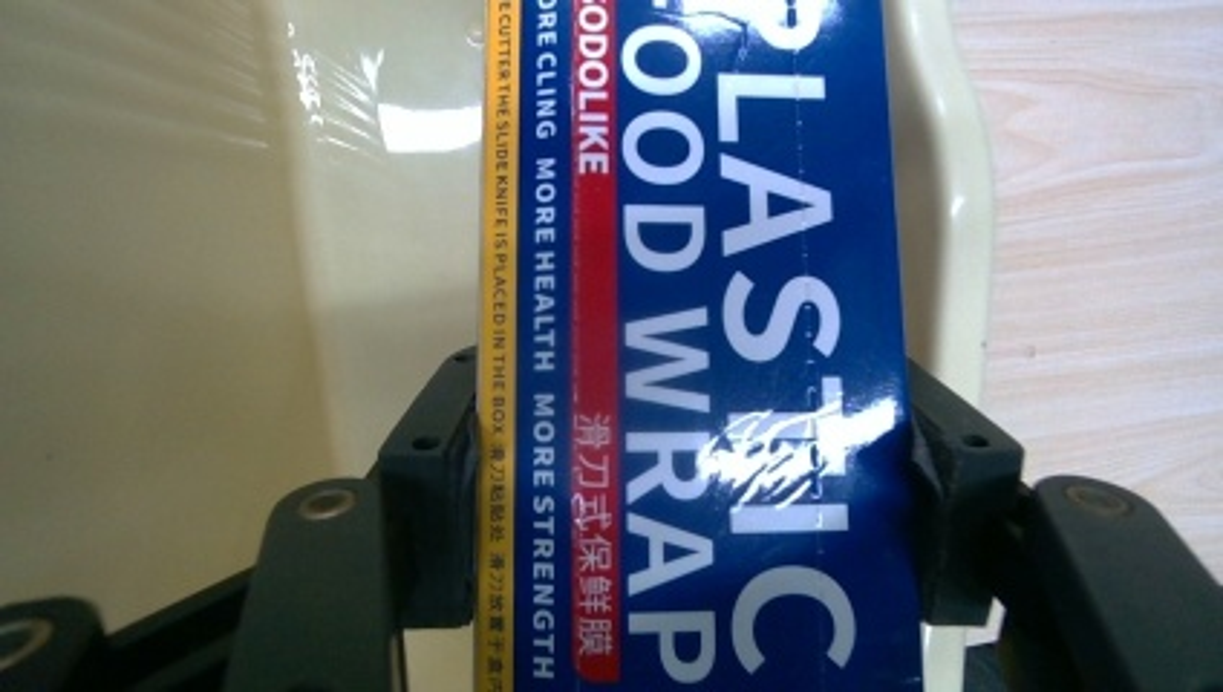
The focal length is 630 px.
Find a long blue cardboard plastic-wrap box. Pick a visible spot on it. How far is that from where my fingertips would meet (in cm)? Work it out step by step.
Where the fingertips would meet: pixel (665, 387), depth ≈ 11.4 cm
Long blue cardboard plastic-wrap box: pixel (693, 560), depth ≈ 7.8 cm
Ahead = object depth - fingertip depth = 7.8 - 11.4 = -3.6 cm
Right of the fingertips ≈ 0.1 cm
Down from the fingertips ≈ 1.9 cm
Total distance = √(ahead² + right² + down²) = √((-3.6)² + 0.1² + 1.9²) = 4.1 cm
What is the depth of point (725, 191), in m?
0.08
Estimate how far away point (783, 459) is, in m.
0.08
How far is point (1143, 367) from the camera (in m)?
0.29
